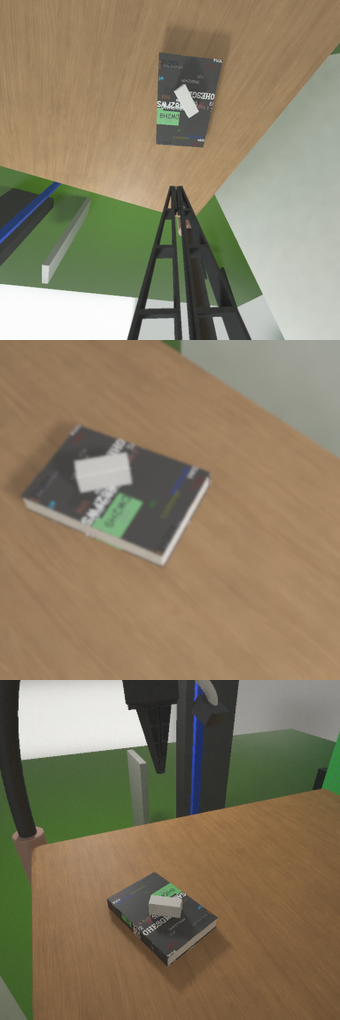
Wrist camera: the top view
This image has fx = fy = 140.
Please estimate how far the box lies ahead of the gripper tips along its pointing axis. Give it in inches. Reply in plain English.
Roughly 9.7 inches ahead of the tips.
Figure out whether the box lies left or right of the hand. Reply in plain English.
From what I can see, right.
